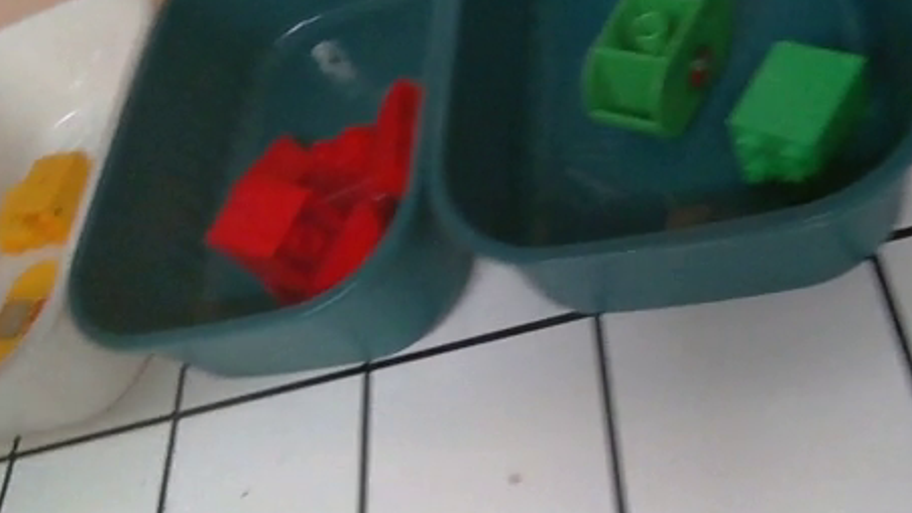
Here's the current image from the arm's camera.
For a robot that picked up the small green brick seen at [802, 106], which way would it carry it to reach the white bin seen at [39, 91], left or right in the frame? Left
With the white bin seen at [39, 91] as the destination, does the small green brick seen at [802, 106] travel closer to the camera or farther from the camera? Farther
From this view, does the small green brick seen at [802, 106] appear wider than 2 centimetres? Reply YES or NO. YES
